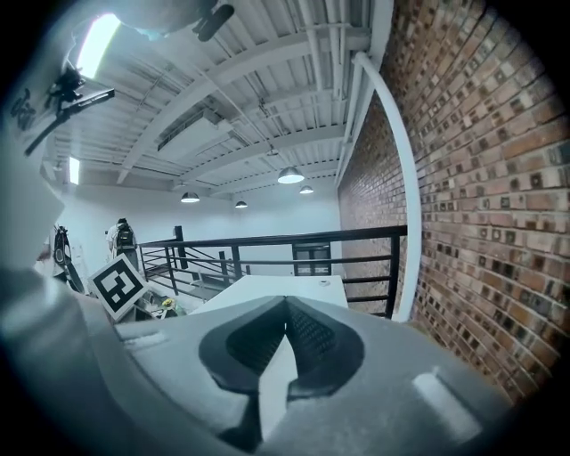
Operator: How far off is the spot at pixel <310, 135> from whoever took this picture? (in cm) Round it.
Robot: around 242 centimeters
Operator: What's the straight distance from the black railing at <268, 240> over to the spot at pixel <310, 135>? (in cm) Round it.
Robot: around 249 centimeters
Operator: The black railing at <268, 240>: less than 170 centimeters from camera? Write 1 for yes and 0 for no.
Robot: 1
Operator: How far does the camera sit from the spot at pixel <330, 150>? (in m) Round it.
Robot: around 3.41 meters
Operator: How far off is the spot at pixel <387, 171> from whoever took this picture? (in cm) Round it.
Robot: around 114 centimeters
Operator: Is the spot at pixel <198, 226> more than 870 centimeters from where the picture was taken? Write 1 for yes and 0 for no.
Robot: 0
